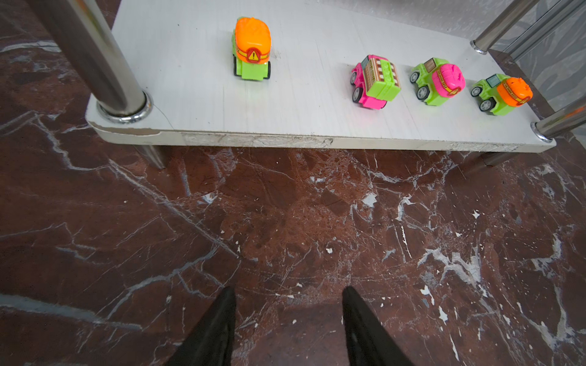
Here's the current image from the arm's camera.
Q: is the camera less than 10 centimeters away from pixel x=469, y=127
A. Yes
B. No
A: B. No
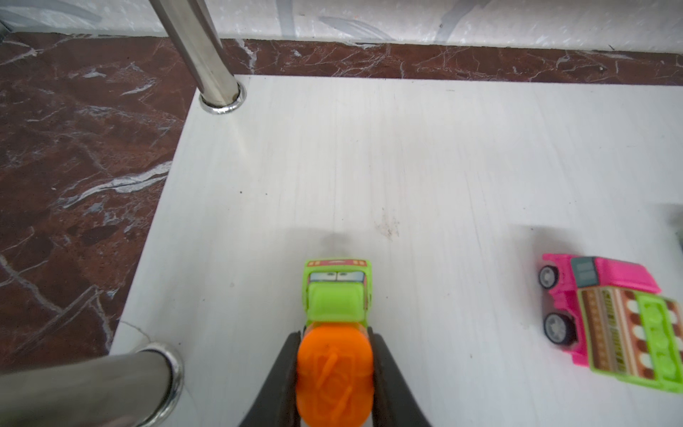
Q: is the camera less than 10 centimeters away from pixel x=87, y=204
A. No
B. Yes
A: A. No
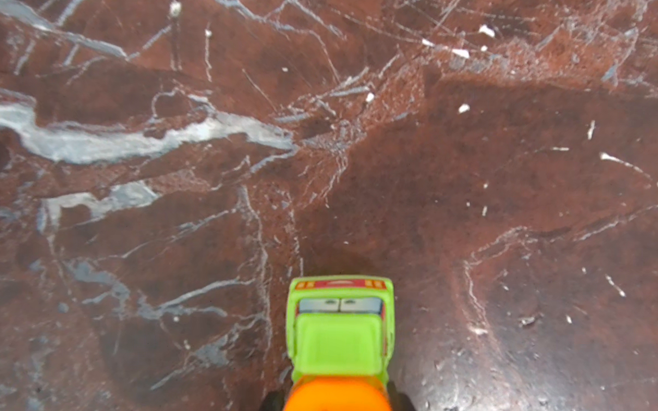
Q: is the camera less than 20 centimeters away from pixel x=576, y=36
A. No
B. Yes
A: B. Yes
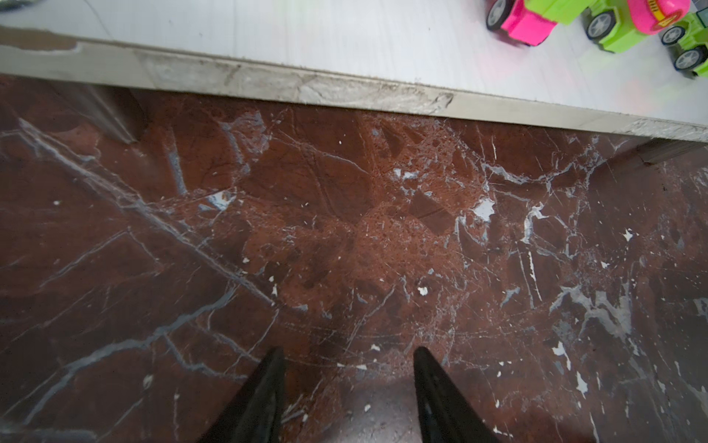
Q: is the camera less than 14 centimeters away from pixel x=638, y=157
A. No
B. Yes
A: A. No
